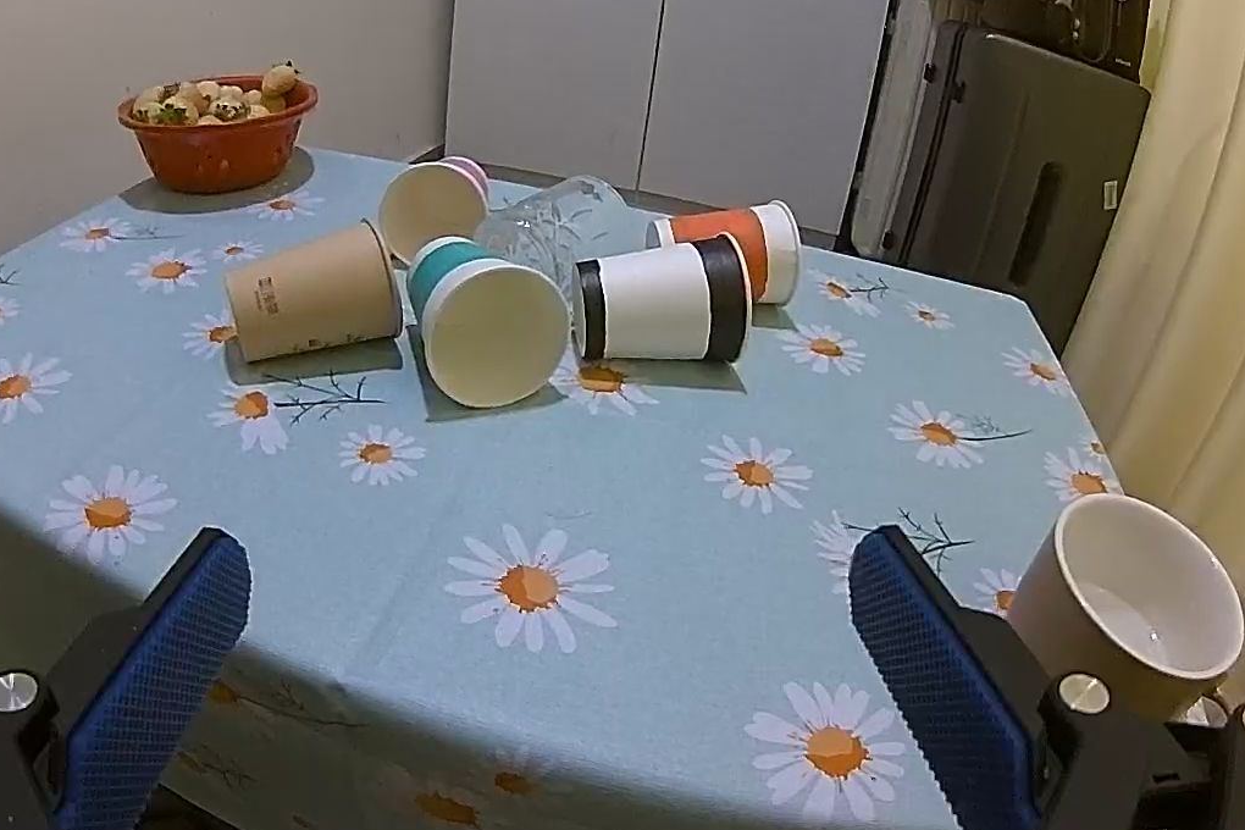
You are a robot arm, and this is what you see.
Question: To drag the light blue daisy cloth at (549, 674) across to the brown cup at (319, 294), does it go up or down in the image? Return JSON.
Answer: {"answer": "up"}

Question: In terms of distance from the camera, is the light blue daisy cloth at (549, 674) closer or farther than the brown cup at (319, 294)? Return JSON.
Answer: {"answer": "closer"}

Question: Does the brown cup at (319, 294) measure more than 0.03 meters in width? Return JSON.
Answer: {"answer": true}

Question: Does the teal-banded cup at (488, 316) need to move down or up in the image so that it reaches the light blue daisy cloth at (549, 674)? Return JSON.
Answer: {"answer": "down"}

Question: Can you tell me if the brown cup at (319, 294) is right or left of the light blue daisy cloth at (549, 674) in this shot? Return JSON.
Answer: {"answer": "left"}

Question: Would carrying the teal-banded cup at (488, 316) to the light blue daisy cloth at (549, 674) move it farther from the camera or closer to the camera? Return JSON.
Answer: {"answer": "closer"}

